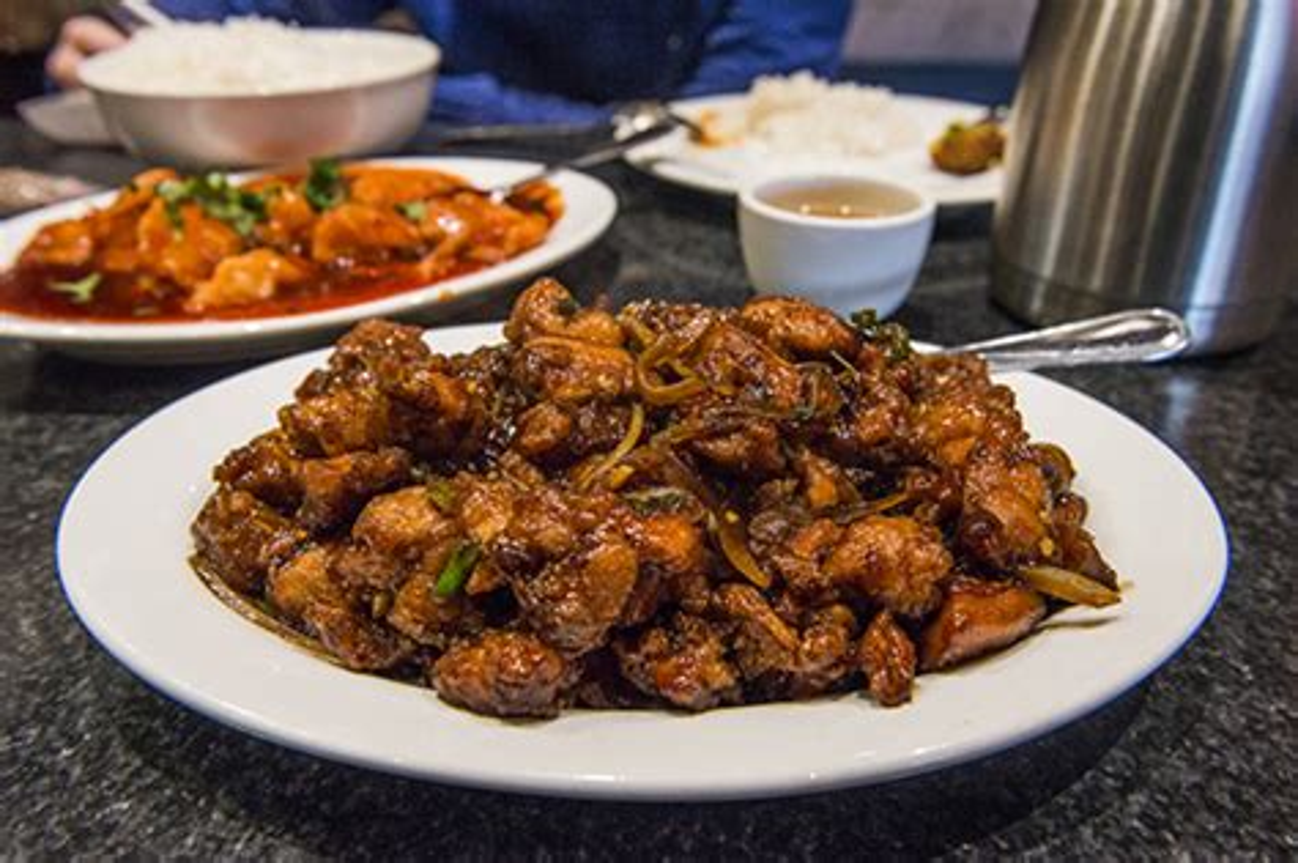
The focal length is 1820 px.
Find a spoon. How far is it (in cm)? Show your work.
Position in the image: (1085, 343)
Endpoints: (937, 354), (1189, 332)
Span in the image = sqrt((1189 - 937)^2 + (354 - 332)^2) = 253 px
True span ≈ 8.5 cm
Distance from the camera = focal length * true span / span in the image = 1820 * 8.5 / 253 = 61.1 cm
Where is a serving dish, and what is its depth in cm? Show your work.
Position in the image: (625, 746)
Endpoints: (75, 606), (1184, 639)
Span in the image = sqrt((1184 - 75)^2 + (639 - 606)^2) = 1109 px
True span ≈ 27.4 cm
Distance from the camera = focal length * true span / span in the image = 1820 * 27.4 / 1109 = 45.0 cm
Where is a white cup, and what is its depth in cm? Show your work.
Position in the image: (836, 242)
Endpoints: (740, 231), (926, 247)
Span in the image = sqrt((926 - 740)^2 + (247 - 231)^2) = 187 px
True span ≈ 7.4 cm
Distance from the camera = focal length * true span / span in the image = 1820 * 7.4 / 187 = 72.0 cm
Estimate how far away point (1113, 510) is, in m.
0.512
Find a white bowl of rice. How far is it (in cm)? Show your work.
Position in the image: (261, 91)
Endpoints: (94, 97), (431, 89)
Span in the image = sqrt((431 - 94)^2 + (97 - 89)^2) = 337 px
True span ≈ 17.7 cm
Distance from the camera = focal length * true span / span in the image = 1820 * 17.7 / 337 = 95.6 cm
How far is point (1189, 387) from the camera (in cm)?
69.9
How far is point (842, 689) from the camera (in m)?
0.459
